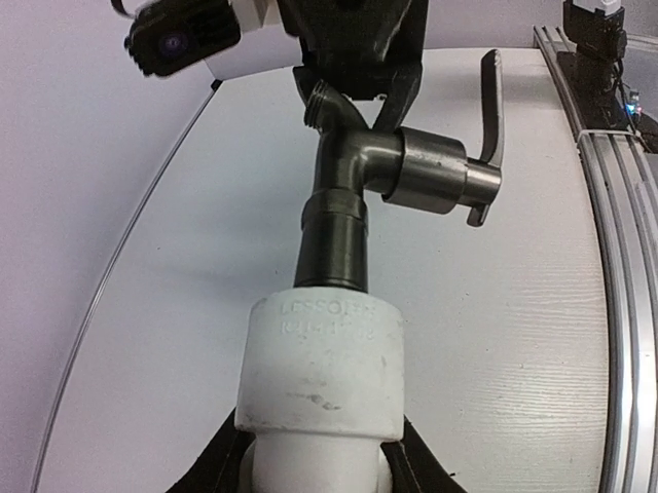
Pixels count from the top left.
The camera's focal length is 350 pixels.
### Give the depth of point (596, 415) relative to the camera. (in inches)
8.7 inches.

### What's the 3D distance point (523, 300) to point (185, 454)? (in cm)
40.1 centimeters

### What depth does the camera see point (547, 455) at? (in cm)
It's roughly 22.2 centimeters from the lens.

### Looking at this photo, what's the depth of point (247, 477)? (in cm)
It's roughly 6.5 centimeters from the lens.

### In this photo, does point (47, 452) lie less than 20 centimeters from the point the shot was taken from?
no

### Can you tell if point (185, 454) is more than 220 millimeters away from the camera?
yes

